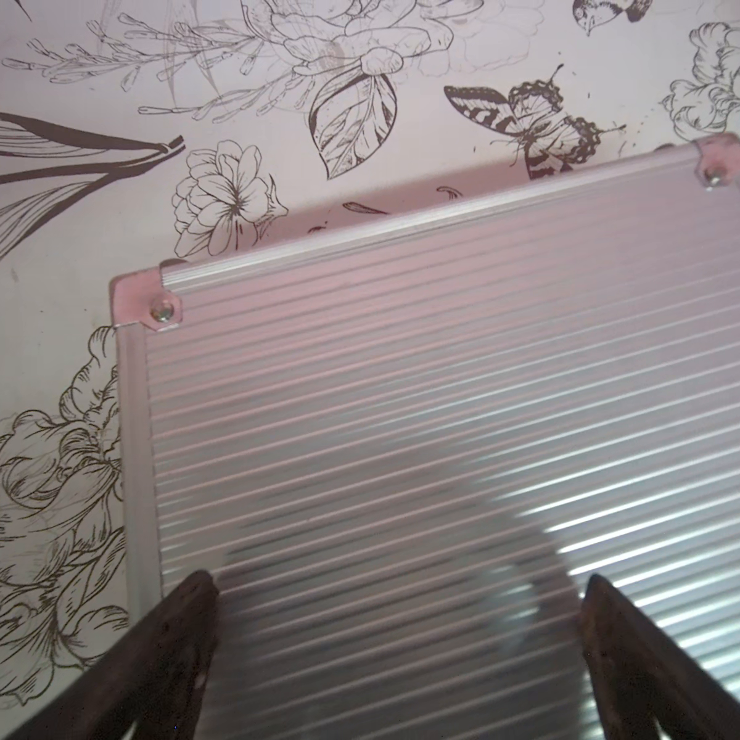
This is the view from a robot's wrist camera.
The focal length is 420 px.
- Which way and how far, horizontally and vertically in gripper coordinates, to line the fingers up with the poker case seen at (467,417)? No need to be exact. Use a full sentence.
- Aligning the claw with the poker case seen at (467,417) in the gripper frame takes 2 centimeters right and 2 centimeters up.
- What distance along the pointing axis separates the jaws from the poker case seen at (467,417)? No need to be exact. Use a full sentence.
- Counting only the direction the gripper points, the poker case seen at (467,417) is ahead of the jaw tips by 4 centimeters.
